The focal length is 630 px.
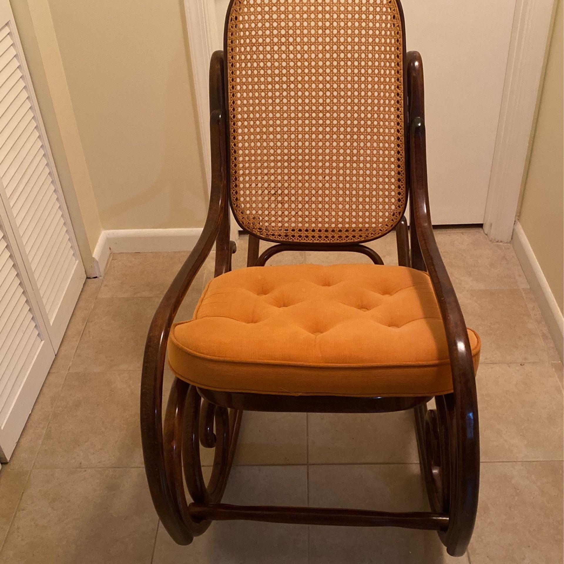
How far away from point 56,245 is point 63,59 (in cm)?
54

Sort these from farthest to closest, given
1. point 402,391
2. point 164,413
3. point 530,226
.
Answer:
point 530,226
point 164,413
point 402,391

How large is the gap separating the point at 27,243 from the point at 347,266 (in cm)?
85

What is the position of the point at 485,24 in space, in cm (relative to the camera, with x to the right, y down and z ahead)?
(59, -74, 181)

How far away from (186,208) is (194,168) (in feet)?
0.49

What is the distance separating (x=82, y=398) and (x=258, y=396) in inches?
29.6

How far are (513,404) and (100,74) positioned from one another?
1479mm

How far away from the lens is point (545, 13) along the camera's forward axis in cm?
173

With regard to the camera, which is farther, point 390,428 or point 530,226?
point 530,226

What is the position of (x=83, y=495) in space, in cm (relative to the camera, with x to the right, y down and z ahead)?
(-45, 48, 141)

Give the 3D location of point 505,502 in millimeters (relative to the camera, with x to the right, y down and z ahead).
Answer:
(484, 478, 1357)

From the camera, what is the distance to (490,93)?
1.92 m

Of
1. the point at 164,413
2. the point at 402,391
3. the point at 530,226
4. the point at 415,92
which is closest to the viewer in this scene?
the point at 402,391

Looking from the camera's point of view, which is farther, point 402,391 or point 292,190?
point 292,190

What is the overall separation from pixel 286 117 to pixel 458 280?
0.87 meters

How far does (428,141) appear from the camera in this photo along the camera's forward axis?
6.66 ft

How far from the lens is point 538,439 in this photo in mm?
1483

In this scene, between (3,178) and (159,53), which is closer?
(3,178)

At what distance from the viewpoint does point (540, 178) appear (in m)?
1.90

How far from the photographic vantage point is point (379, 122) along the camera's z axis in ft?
4.52

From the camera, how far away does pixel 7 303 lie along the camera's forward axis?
150 cm

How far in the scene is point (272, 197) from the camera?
1451mm

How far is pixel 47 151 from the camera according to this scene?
70.2 inches
